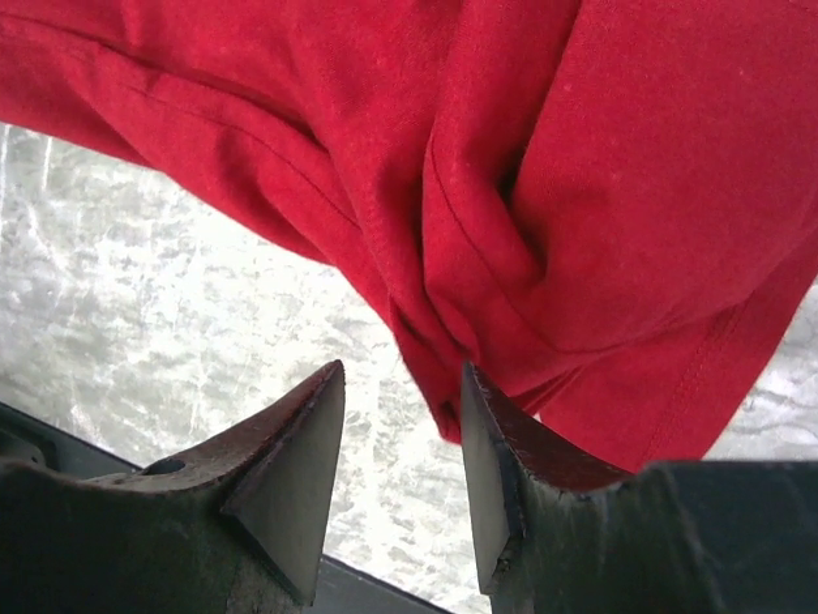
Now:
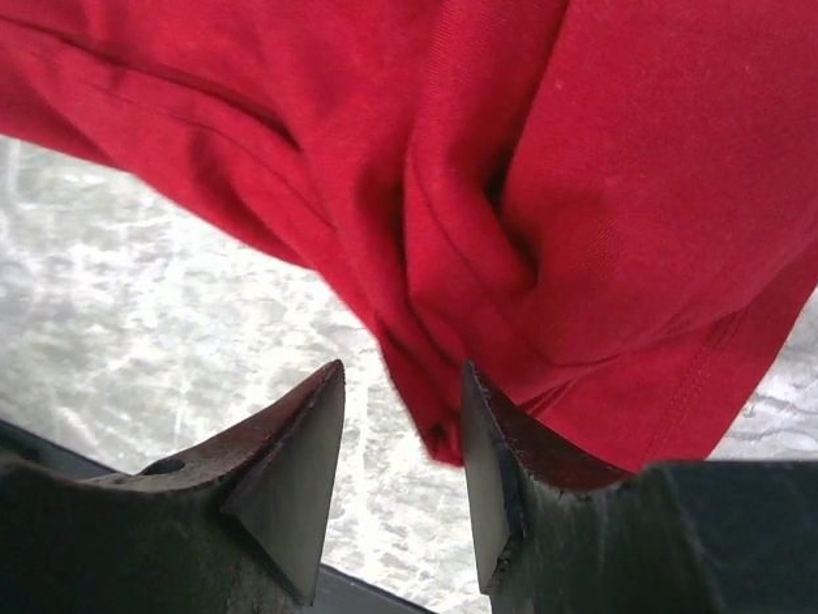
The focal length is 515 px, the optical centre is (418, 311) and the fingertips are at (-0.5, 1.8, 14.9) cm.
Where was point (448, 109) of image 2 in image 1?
[465, 108]
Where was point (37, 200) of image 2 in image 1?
[67, 197]
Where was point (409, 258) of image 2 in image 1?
[426, 248]
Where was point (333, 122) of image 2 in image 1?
[356, 121]
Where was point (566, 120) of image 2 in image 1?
[574, 120]
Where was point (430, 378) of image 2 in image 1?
[444, 366]
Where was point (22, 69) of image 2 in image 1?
[63, 72]
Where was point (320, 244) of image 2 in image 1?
[339, 239]
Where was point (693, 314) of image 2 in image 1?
[693, 305]
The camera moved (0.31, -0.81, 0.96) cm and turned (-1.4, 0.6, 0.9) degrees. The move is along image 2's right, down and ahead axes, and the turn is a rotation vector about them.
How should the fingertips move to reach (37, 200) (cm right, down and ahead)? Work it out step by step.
Match in image 1: (67, 197)
Lens distortion: small
Without the rotation = (67, 197) rotated by (1.4, -0.6, -0.9) degrees = (55, 189)
Parallax in x = 55 - 37 = 18 px
Pixels from centre = 55 - 418 = -363 px
Depth = (focal length * move right - pixels from centre * move ahead) / parallax = (515 * 0.31 - (-363) * 0.96) / 18 = (159.65 - (-348.48)) / 18 = 508.13 / 18 = 28.2 cm
Right of the camera ~ -21.2 cm
Down from the camera ~ -6.1 cm
Offset = (right, down, depth) - fingertips = (-21.2, -6.1, 28.2) - (-0.5, 1.8, 14.9) = (-20.7, -7.9, 13.3) cm
Is that point where the fingertips would close? no
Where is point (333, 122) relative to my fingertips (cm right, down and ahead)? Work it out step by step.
Match in image 1: (356, 121)
Lens distortion: small, but the point shifts too little to triangulate reliably
Depth ~ 16.2 cm
Right of the camera = (x - centre x) * depth / focal length = (333 - 418) * 16.2 / 515 = -2.7 cm
Down from the camera = (y - centre y) * depth / focal length = (122 - 311) * 16.2 / 515 = -5.9 cm
Offset = (right, down, depth) - fingertips = (-2.7, -5.9, 16.2) - (-0.5, 1.8, 14.9) = (-2.2, -7.7, 1.3) cm
Is that point where the fingertips would close? no
